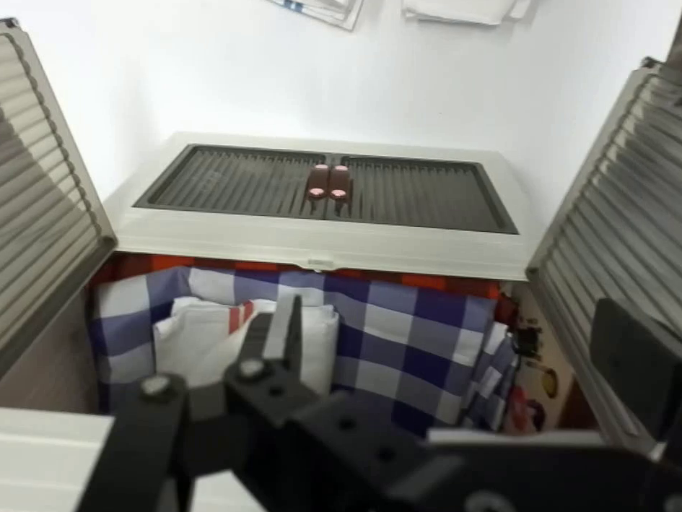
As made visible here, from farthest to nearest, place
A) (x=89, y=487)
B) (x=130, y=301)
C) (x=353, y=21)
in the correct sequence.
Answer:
1. (x=353, y=21)
2. (x=130, y=301)
3. (x=89, y=487)

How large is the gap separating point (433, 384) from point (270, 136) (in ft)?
1.386

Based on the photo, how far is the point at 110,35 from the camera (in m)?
0.700

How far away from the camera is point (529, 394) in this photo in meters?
0.466

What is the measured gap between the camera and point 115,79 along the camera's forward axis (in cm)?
72.6

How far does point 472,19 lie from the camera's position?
633mm

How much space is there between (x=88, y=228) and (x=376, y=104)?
1.378 ft

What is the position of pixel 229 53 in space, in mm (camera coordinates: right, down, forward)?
(-147, -266, 700)

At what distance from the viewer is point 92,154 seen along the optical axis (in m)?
0.784

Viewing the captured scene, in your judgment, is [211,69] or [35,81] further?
[211,69]

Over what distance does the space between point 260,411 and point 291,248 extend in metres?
0.383

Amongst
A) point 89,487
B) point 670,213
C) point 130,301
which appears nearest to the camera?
point 89,487

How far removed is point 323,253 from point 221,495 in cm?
25.6

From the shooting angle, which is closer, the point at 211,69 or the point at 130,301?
the point at 130,301

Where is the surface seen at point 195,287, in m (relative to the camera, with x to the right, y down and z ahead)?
(-0.141, 0.030, 0.516)

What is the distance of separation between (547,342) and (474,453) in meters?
0.374

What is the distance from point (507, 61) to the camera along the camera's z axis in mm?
685

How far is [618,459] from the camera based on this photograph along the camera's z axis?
0.304 ft

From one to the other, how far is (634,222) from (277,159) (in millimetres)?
451

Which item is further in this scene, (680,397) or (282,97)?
(282,97)

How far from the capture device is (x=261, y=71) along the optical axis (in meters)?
0.710

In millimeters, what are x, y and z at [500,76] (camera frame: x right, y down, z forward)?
(209, -236, 695)

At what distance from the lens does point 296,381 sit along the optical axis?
0.113 metres
